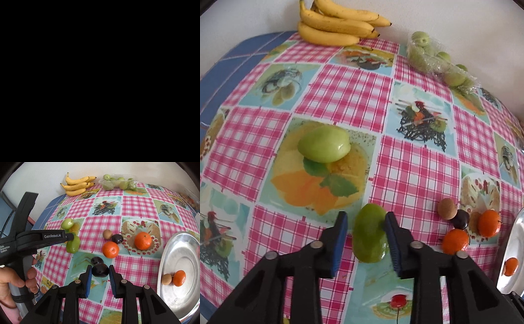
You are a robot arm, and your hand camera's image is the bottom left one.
How wide should I open the fingers to get around the brown kiwi-like fruit at pixel (107, 234)? Give it in cm. Answer in a sentence.
The real-world width of the brown kiwi-like fruit at pixel (107, 234) is close to 2.4 centimeters.
Give the depth of the checked cloth at pixel (137, 205) relative to the camera. Give it in cm. Answer in a sentence.
The camera is separated from the checked cloth at pixel (137, 205) by 21.0 centimeters.
which is nearer, the dark plum at pixel (100, 270) or the brown kiwi-like fruit at pixel (107, 234)
Answer in a sentence.
From the camera's viewpoint, the closer of the dark plum at pixel (100, 270) and the brown kiwi-like fruit at pixel (107, 234) is the dark plum.
